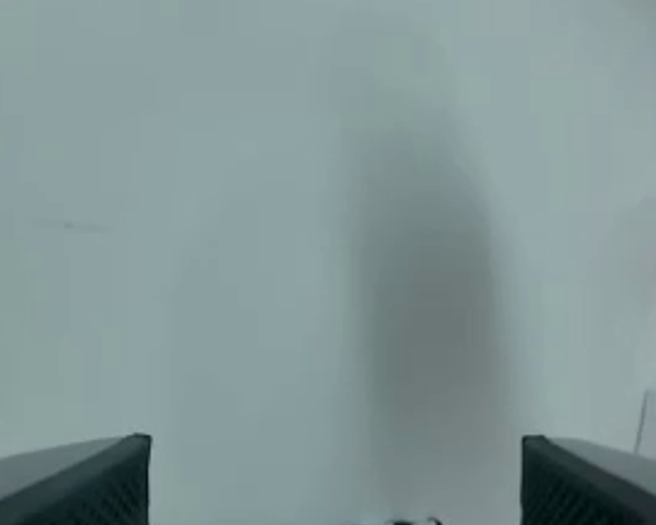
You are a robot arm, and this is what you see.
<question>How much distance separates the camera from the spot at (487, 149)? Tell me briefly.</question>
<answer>Somewhere near 0.530 meters.</answer>
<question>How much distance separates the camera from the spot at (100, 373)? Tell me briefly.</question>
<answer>Somewhere near 0.371 meters.</answer>
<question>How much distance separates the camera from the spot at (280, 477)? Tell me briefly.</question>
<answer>Somewhere near 0.422 meters.</answer>
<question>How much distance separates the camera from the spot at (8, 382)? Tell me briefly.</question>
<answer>Somewhere near 0.338 meters.</answer>
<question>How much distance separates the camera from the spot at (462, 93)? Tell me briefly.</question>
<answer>Somewhere near 0.523 meters.</answer>
